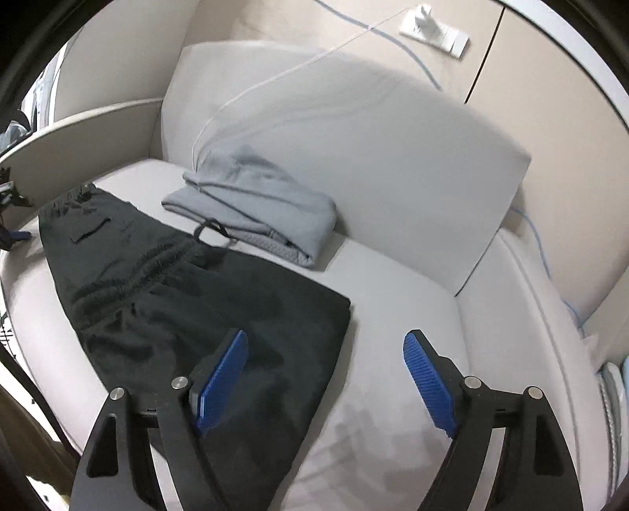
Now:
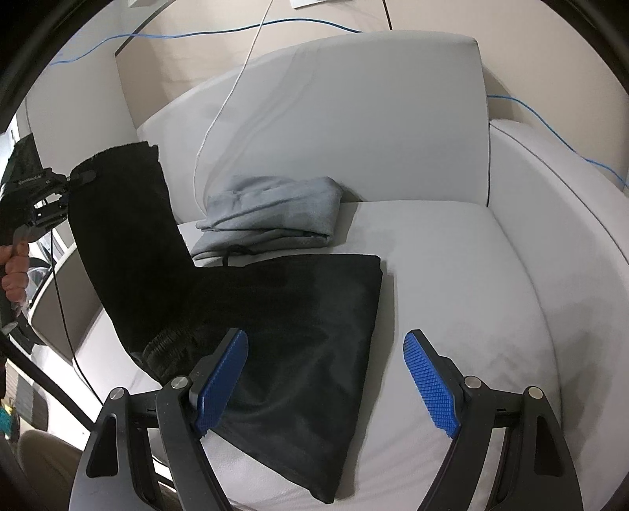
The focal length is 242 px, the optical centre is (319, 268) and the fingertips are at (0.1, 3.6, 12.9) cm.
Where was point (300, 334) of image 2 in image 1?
[255, 348]
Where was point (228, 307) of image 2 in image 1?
[186, 284]
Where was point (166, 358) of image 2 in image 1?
[96, 313]
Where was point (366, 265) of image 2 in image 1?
[338, 305]
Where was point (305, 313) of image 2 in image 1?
[266, 327]
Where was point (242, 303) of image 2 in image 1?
[203, 287]
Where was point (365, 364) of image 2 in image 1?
[316, 406]
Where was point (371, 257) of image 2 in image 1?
[343, 298]
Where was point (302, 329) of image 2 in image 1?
[259, 344]
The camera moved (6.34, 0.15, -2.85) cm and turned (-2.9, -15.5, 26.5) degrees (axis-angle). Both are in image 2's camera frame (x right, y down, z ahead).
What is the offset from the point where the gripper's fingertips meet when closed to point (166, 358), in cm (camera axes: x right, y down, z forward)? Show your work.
Match in image 1: (96, 313)
Lens distortion: too large to triangulate
Estimated depth ≈ 26.3 cm
Right of the camera ≈ -20.7 cm
Down from the camera ≈ 12.2 cm
From the fingertips = (right, down, depth) - fingertips = (-20.7, 12.2, 26.3) - (0.1, 3.6, 12.9) = (-20.8, 8.6, 13.4) cm
Between the fingers? no
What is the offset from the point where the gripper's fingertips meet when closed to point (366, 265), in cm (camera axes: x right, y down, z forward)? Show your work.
Match in image 1: (338, 305)
Lens distortion: small
With the camera's turn undone = (338, 305) rotated by (2.9, 15.5, -26.5) degrees = (417, 266)
Disparity in x = 417 - 366 = 51 px
Pixels from centre = 417 - 319 = 98 px
Depth = (focal length * move right - pixels from centre * move ahead) / disparity = (242 * 6.34 - 98 * (-2.85)) / 51 = (1534.28 - (-279.3)) / 51 = 1813.58 / 51 = 35.6 cm
Right of the camera ≈ 7.0 cm
Down from the camera ≈ -0.3 cm
From the fingertips = (right, down, depth) - fingertips = (7.0, -0.3, 35.6) - (0.1, 3.6, 12.9) = (6.9, -3.9, 22.7) cm
Between the fingers? no
